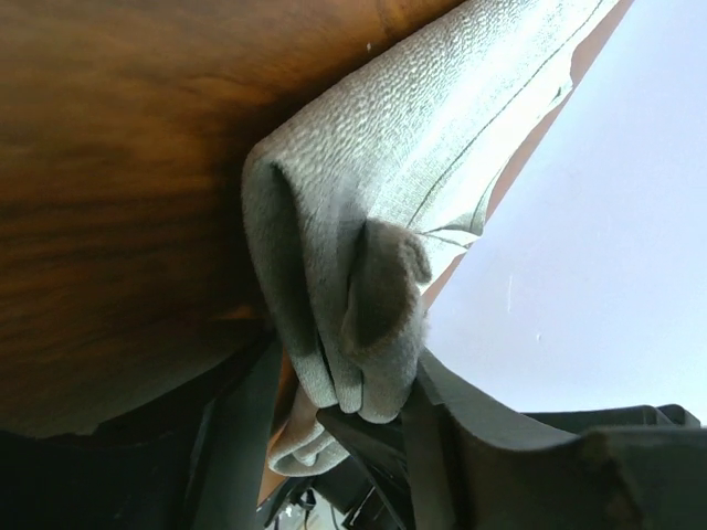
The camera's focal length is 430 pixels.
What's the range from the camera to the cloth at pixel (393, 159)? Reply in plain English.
The cloth at pixel (393, 159) is at a depth of 120 mm.

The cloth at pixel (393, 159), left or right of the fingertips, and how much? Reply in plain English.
To line the gripper up with the cloth at pixel (393, 159), it needs to move 18 mm to the right.

